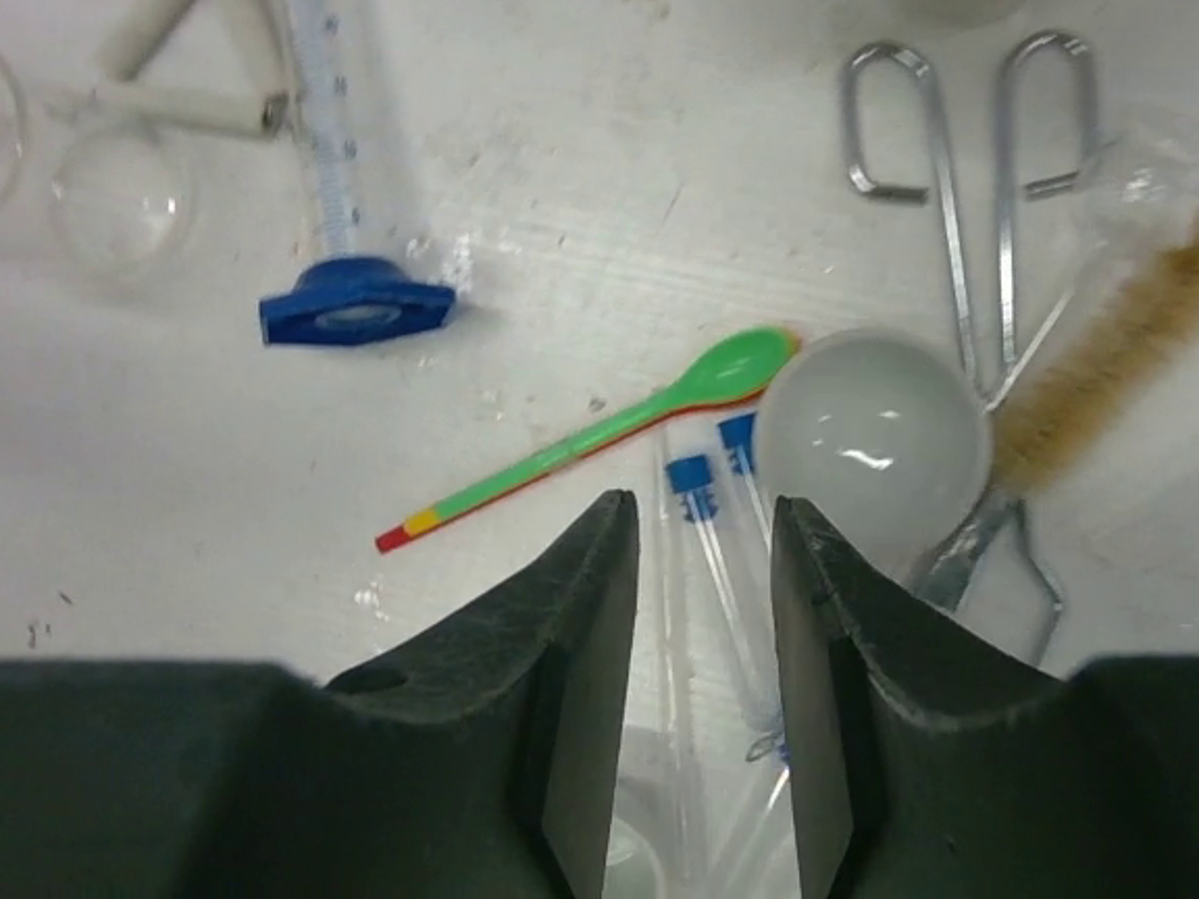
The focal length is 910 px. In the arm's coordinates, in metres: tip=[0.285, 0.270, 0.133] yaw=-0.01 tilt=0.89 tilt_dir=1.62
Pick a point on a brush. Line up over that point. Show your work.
Brush: at (1158, 311)
Where the gripper would land: (737, 465)
Error right in the picture ≈ 0.124 m
Error up in the picture ≈ 0.045 m
Picture right, in the arm's axes = (cos(yaw), sin(yaw)) = (cos(-0.01), sin(-0.01)) = (1.000, -0.010)
Picture up, in the arm's axes = (-sin(yaw), cos(yaw)) = (0.010, 1.000)
Move = error right × picture right + error up × picture up = 0.124 × (1.000, -0.010) + 0.045 × (0.010, 1.000) = (0.124, 0.044) m
New position = tip + move = (0.285, 0.270) + (0.124, 0.044) = (0.409, 0.314) m
Length of the move = √(0.124² + 0.044²) = 0.132 m
Lined up before the move (within 0.02 m)? 0.132 ≥ 0.02, so no
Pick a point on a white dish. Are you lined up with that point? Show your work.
White dish: at (871, 415)
Where the gripper would land: (737, 465)
Error right in the picture ≈ 0.039 m
Error up in the picture ≈ 0.015 m
Picture right, in the arm's axes = (cos(yaw), sin(yaw)) = (cos(-0.01), sin(-0.01)) = (1.000, -0.010)
Picture up, in the arm's axes = (-sin(yaw), cos(yaw)) = (0.010, 1.000)
Move = error right × picture right + error up × picture up = 0.039 × (1.000, -0.010) + 0.015 × (0.010, 1.000) = (0.039, 0.015) m
New position = tip + move = (0.285, 0.270) + (0.039, 0.015) = (0.324, 0.285) m
Length of the move = √(0.039² + 0.015²) = 0.042 m
Lined up (within 0.02 m)? 0.042 ≥ 0.02, so no
